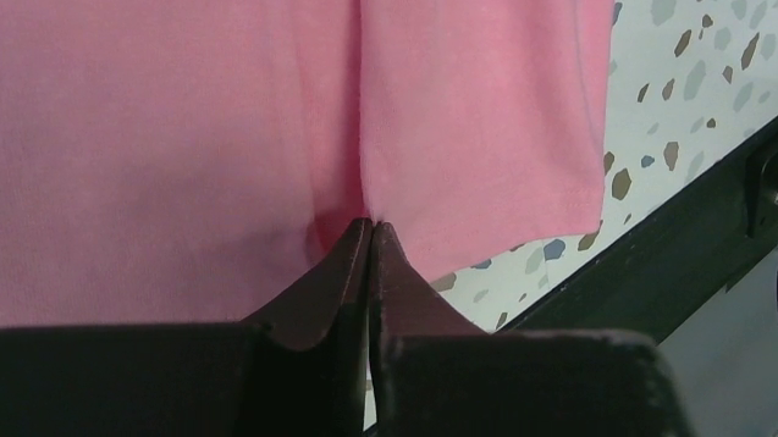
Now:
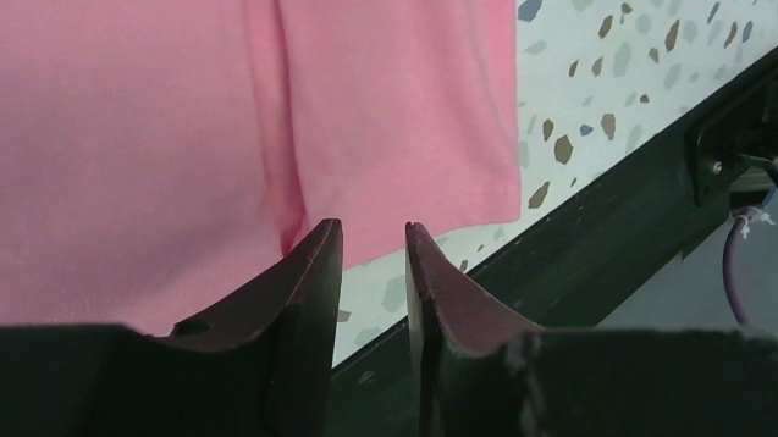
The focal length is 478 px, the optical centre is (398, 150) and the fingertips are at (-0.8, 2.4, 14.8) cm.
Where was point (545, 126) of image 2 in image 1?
[605, 159]
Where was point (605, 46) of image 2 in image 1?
[679, 66]
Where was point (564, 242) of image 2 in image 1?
[611, 284]
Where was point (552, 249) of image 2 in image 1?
[598, 293]
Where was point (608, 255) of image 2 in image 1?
[655, 294]
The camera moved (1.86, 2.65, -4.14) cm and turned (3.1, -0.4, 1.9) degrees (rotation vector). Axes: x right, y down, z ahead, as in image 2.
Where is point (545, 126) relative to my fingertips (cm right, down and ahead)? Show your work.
Same point in image 1: (605, 159)
Lens distortion: small
With the camera's turn undone = (605, 159) rotated by (-3.1, 0.4, -1.9) degrees = (610, 178)
Shift in x = 610 − 545 = 65 px
Pixels from centre = 610 − 398 = 212 px
Depth = (focal length × move right − pixels from centre × move ahead) ÷ shift = (478 × 1.86 − 212 × (-4.14)) ÷ 65 = (889.08 − (-877.68)) ÷ 65 = 1766.76 ÷ 65 = 27.2 cm
Right of the camera = (x − centre x) × depth ÷ focal length = (545 − 398) × 27.2 ÷ 478 = 8.4 cm
Down from the camera = (y − centre y) × depth ÷ focal length = (126 − 150) × 27.2 ÷ 478 = -1.4 cm
Offset = (right, down, depth) − fingertips = (8.4, -1.4, 27.2) − (-0.8, 2.4, 14.8) = (9.2, -3.8, 12.4) cm
Between the fingers? no
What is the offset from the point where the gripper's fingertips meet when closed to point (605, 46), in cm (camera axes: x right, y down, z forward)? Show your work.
Same point in image 1: (679, 66)
Lens distortion: small
With the camera's turn undone = (679, 66) rotated by (-3.1, 0.4, -1.9) degrees = (679, 83)
Shift in x = 679 − 605 = 74 px
Pixels from centre = 679 − 398 = 281 px
Depth = (focal length × move right − pixels from centre × move ahead) ÷ shift = (478 × 1.86 − 281 × (-4.14)) ÷ 74 = (889.08 − (-1163.34)) ÷ 74 = 2052.42 ÷ 74 = 27.7 cm
Right of the camera = (x − centre x) × depth ÷ focal length = (605 − 398) × 27.7 ÷ 478 = 12.0 cm
Down from the camera = (y − centre y) × depth ÷ focal length = (46 − 150) × 27.7 ÷ 478 = -6.0 cm
Offset = (right, down, depth) − fingertips = (12.0, -6.0, 27.7) − (-0.8, 2.4, 14.8) = (12.8, -8.4, 12.9) cm
Between the fingers? no
